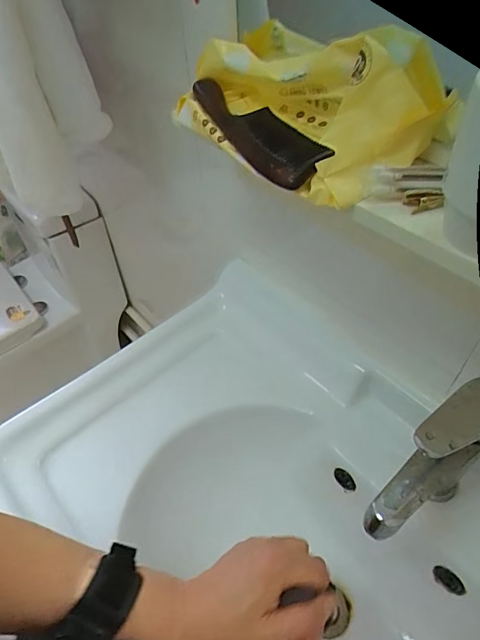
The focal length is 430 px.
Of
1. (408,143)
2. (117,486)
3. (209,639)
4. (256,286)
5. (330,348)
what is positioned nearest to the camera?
(209,639)

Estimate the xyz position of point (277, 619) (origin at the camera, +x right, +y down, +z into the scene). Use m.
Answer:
(0.026, 0.209, 0.299)

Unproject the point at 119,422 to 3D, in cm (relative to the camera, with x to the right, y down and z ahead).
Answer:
(-15.7, 13.2, 55.6)

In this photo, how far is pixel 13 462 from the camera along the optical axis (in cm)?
50.8

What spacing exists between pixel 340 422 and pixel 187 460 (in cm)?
20.1

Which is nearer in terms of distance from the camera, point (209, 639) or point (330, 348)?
point (209, 639)

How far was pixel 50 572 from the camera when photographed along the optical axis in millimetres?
293

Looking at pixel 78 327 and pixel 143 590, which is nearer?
pixel 143 590

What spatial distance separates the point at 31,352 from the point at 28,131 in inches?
34.06

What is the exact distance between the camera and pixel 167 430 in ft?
1.821

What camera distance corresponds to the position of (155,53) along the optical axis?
32.15 inches

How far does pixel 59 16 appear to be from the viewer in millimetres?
531

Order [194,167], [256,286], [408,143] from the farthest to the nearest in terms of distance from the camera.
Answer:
[194,167]
[256,286]
[408,143]

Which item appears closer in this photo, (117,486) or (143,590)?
(143,590)

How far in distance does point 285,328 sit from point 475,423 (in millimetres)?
310

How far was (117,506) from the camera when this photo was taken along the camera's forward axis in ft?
1.675

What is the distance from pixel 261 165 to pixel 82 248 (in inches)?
35.88

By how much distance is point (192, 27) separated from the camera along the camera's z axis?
2.041 ft

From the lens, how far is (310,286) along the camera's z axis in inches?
23.59

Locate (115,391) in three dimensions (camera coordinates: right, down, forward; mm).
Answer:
(-169, 97, 581)

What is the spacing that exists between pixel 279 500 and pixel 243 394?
14.2 cm

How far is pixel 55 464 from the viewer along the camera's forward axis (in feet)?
1.685

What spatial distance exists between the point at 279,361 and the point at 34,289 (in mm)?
1010
